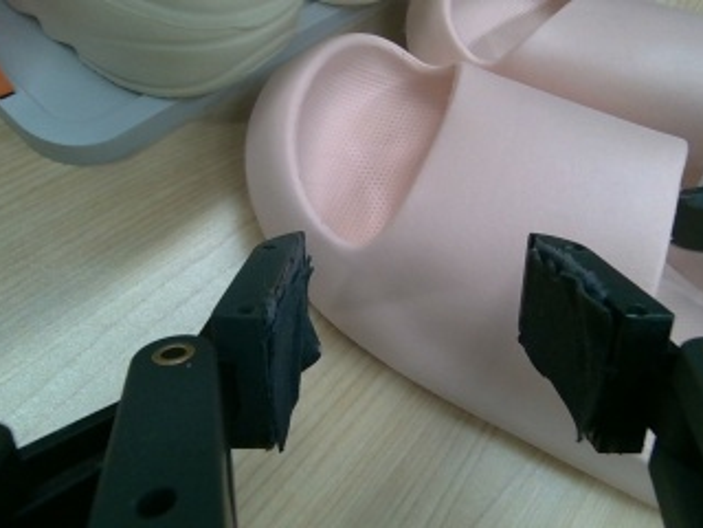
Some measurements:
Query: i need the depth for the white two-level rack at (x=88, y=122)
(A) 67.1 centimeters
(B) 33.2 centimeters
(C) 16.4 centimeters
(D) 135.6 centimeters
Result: C
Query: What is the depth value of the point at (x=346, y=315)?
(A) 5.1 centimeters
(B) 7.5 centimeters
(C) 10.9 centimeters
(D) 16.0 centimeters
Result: D
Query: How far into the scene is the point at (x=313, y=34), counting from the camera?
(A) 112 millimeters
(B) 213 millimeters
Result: B
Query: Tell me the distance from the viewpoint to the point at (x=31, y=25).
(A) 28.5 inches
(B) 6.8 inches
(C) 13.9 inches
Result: B
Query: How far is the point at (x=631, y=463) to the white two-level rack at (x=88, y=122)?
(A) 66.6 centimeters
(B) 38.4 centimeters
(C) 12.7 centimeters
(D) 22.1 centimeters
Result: D
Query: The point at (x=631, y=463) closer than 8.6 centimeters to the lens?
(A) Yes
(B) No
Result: B
